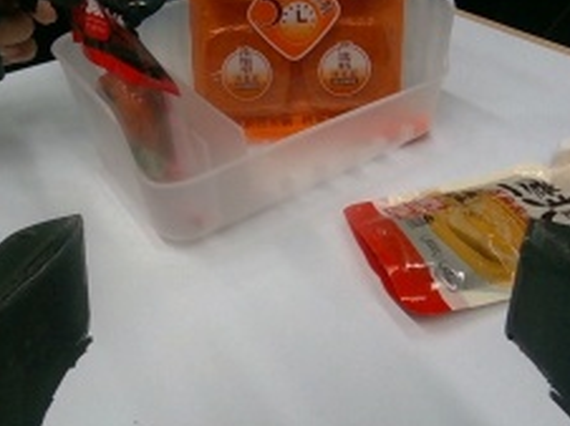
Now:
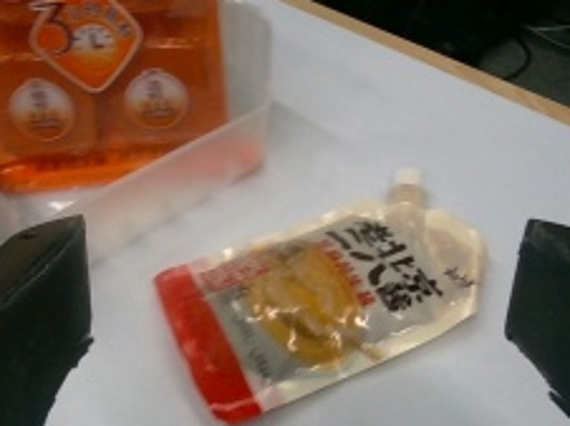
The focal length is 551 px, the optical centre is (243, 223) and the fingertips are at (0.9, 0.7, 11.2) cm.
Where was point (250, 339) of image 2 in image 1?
[438, 254]
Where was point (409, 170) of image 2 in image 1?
out of view
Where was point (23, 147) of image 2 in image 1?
[226, 105]
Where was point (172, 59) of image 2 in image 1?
[362, 34]
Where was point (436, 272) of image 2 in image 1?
out of view
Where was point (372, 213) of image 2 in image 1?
[538, 172]
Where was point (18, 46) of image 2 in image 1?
[237, 19]
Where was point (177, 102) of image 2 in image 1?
[362, 72]
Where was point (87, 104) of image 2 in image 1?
[284, 70]
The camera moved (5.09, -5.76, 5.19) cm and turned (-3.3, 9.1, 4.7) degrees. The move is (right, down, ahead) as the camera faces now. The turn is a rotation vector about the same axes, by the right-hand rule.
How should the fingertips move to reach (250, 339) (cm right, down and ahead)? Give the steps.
Match in image 1: (438, 254)
Lens distortion: small
Without the rotation = (438, 254) rotated by (3.3, -9.1, -4.7) degrees = (344, 210)
Disparity in y = 210 - 339 = -129 px
Pixels from centre = 210 - 223 = -13 px
Depth = (focal length * move down - pixels from centre * move ahead) / disparity = (551 * (-5.76) - (-13) * 5.19) / (-129) = (-3173.76 - (-67.47)) / (-129) = -3106.29 / (-129) = 24.1 cm
Right of the camera = (x - centre x) * depth / focal length = (250 - 243) * 24.1 / 551 = 0.3 cm
Down from the camera = (y - centre y) * depth / focal length = (339 - 223) * 24.1 / 551 = 5.1 cm
Offset = (right, down, depth) - fingertips = (0.3, 5.1, 24.1) - (0.9, 0.7, 11.2) = (-0.6, 4.4, 12.9) cm
Is that point where the fingertips would close? no
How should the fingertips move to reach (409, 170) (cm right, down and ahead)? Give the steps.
Match in image 1: out of view, so can't triangulate
Depth by eye ~ 31.6 cm
Right of the camera = (x - centre x) * depth / focal length = (409 - 243) * 31.6 / 551 = 9.5 cm
Down from the camera = (y - centre y) * depth / focal length = (170 - 223) * 31.6 / 551 = -3.0 cm
Offset = (right, down, depth) - fingertips = (9.5, -3.0, 31.6) - (0.9, 0.7, 11.2) = (8.6, -3.7, 20.4) cm
Is that point where the fingertips would close? no
